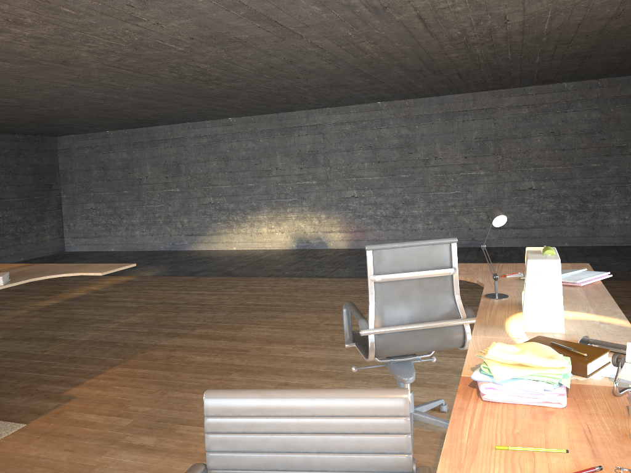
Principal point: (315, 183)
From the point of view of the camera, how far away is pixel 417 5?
154 inches

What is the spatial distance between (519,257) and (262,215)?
4.80 metres

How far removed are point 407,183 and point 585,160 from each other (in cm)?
283

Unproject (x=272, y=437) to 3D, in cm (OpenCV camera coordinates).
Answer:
(-10, 58, 125)

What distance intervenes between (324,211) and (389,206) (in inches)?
48.6

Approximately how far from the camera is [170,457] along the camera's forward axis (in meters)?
2.68

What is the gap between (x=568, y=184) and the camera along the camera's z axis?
863 cm

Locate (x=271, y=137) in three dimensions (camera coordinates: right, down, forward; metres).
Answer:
(-0.84, -0.88, 10.40)

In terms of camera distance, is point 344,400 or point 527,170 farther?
point 527,170

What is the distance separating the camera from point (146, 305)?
6.02 m

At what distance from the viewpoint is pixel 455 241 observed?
2.55 metres

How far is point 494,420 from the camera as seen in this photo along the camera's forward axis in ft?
4.31

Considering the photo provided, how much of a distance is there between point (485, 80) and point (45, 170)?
9369 mm

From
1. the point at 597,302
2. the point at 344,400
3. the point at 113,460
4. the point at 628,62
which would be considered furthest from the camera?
the point at 628,62

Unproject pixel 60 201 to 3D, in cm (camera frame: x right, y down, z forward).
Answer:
(-573, 39, 1224)

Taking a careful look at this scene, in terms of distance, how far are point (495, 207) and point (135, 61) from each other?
6.28 meters

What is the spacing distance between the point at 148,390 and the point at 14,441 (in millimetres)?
821

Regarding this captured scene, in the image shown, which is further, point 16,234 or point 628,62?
point 16,234

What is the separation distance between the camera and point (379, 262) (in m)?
2.51

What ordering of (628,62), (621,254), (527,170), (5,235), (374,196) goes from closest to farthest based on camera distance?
(628,62)
(621,254)
(527,170)
(374,196)
(5,235)

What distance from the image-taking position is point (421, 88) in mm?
8261

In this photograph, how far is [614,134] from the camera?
8.38 metres

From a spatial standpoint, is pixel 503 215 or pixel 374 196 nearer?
pixel 503 215
